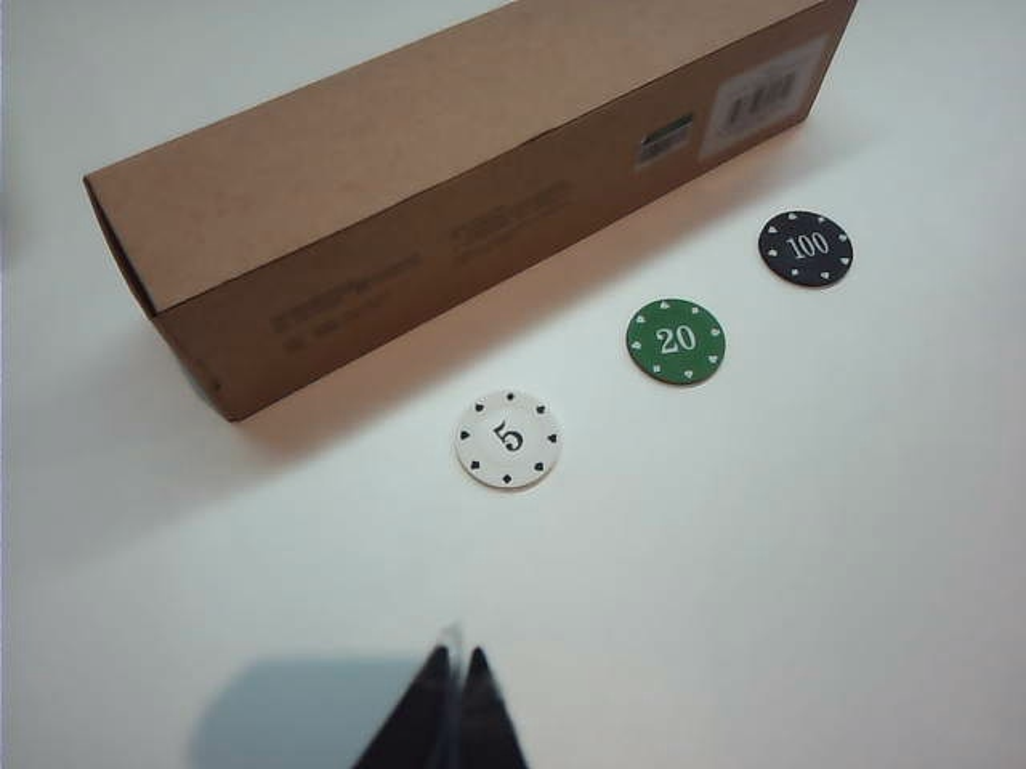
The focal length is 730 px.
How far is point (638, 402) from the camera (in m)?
0.274
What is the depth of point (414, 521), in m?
0.250
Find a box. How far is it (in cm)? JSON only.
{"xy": [449, 178], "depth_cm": 23.5}
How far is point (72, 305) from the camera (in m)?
0.287
